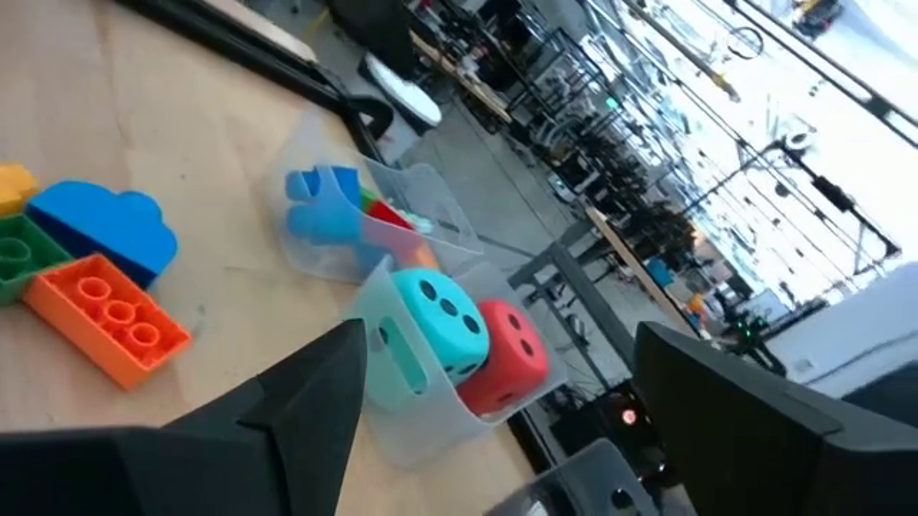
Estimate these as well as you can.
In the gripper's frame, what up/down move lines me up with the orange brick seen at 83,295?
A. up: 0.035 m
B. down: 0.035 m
B.
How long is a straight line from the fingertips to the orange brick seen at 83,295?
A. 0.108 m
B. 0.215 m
B.
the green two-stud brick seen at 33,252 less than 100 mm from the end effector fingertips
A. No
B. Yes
A.
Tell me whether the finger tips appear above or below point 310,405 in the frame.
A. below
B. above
B.
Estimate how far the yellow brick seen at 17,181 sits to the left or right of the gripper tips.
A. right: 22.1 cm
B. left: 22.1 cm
B.
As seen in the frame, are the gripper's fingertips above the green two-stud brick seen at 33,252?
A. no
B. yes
A.
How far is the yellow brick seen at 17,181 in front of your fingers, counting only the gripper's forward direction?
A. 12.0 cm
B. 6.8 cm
A.
